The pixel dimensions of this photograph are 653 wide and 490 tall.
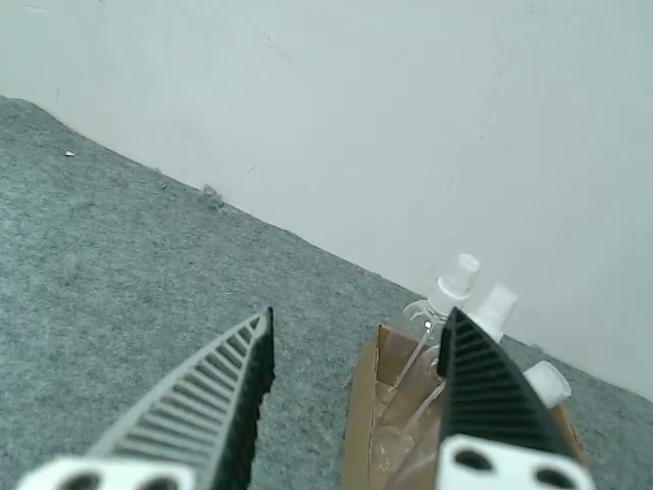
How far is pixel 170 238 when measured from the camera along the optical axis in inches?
19.89

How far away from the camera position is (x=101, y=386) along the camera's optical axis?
0.315 metres

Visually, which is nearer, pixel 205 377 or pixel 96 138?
pixel 205 377

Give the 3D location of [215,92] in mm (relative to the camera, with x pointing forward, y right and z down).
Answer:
(596, -141, -201)

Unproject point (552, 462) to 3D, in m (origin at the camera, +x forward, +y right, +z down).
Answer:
(0.075, 0.037, 0.035)

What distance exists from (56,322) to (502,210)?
0.475 metres

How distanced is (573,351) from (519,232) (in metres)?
0.179

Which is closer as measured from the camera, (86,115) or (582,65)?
(582,65)

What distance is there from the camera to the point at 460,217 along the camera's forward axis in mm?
572

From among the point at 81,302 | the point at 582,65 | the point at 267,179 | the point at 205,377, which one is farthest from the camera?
the point at 267,179

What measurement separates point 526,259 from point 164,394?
1.814 ft

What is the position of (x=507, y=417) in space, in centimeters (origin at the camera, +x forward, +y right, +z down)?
(8.9, 3.5, 3.3)

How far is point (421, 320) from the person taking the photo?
355mm

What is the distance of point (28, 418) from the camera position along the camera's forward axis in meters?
0.279

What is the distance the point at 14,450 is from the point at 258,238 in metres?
0.352

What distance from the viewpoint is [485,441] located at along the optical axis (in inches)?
3.30

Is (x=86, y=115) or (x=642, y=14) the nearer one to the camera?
(x=642, y=14)

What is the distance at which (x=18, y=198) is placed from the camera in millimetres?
470

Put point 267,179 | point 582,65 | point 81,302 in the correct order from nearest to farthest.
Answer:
point 81,302 < point 582,65 < point 267,179

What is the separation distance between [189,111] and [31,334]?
14.81 inches

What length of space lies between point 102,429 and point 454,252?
1.450 feet

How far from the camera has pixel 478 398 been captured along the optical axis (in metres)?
0.096

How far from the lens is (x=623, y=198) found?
51.2cm
